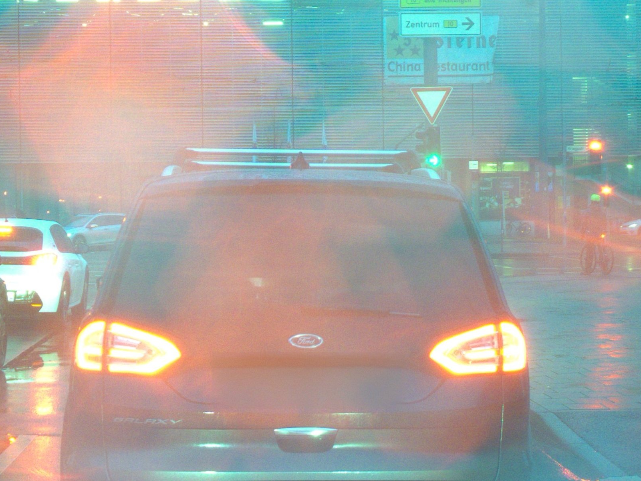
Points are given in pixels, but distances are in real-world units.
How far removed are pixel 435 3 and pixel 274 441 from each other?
75.6ft

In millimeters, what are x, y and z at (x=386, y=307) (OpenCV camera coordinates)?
(231, 233, 4817)

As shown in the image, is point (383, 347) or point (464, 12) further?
point (464, 12)

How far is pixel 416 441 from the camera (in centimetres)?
473

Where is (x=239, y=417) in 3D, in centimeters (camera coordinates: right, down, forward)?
(-28, 60, 472)

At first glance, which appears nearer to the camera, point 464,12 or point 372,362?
point 372,362

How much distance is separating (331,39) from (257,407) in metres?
23.0

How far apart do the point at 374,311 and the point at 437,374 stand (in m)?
0.31

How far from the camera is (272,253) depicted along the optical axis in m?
4.77

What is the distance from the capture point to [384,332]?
4.73 m

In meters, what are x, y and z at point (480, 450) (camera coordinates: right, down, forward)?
(0.56, 0.73, 4.77)

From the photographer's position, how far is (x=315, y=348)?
4720 mm

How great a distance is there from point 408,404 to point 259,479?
1.88 ft

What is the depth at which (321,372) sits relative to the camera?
4.73 metres

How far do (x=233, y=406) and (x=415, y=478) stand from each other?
0.69 metres

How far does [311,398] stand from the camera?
472cm

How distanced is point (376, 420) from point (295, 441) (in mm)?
293

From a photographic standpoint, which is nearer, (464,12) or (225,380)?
(225,380)

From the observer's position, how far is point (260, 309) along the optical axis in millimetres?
4762

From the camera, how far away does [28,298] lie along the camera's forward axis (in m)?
17.7

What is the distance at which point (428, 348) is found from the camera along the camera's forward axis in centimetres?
476
